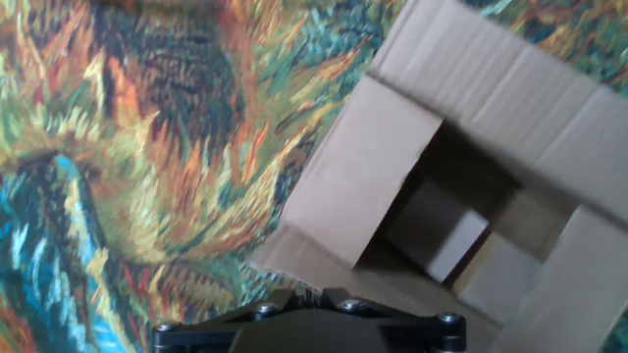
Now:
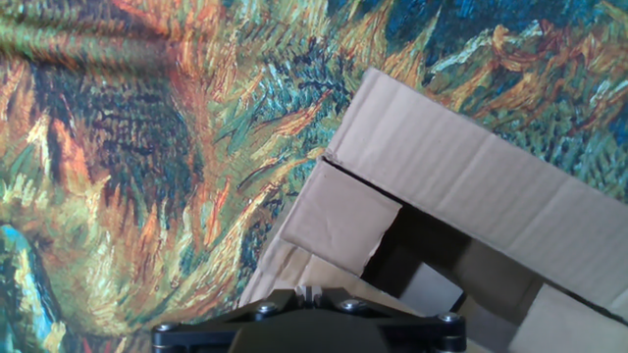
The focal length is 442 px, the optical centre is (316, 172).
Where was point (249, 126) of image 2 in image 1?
[290, 69]
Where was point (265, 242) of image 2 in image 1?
[299, 181]
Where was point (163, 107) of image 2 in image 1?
[211, 48]
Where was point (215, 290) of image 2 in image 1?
[249, 225]
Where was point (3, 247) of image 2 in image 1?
[56, 175]
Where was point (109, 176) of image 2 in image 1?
[158, 111]
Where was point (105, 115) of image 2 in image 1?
[157, 54]
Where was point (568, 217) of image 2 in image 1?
[598, 127]
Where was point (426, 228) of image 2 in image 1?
[455, 172]
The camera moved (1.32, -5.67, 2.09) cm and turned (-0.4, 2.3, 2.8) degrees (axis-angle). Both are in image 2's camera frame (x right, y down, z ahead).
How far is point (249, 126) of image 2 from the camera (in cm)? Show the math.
Match in image 1: (290, 69)
Lens distortion: small
With the camera's turn undone = (290, 69) rotated by (0.4, -2.3, -2.8) degrees = (267, 67)
Disparity in y = 67 - 126 = -59 px
Pixels from centre = 67 - 172 = -105 px
Depth = (focal length * move down - pixels from centre * move ahead) / disparity = (442 * (-5.67) - (-105) * 2.09) / (-59) = (-2506.14 - (-219.45)) / (-59) = -2286.69 / (-59) = 38.8 cm
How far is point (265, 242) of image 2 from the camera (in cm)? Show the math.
Match in image 1: (299, 181)
Lens distortion: small
With the camera's turn undone = (299, 181) rotated by (0.4, -2.3, -2.8) degrees = (282, 179)
Disparity in y = 179 - 242 = -63 px
Pixels from centre = 179 - 172 = 7 px
Depth = (focal length * move down - pixels from centre * move ahead) / disparity = (442 * (-5.67) - 7 * 2.09) / (-63) = (-2506.14 - 14.63) / (-63) = -2520.77 / (-63) = 40.0 cm
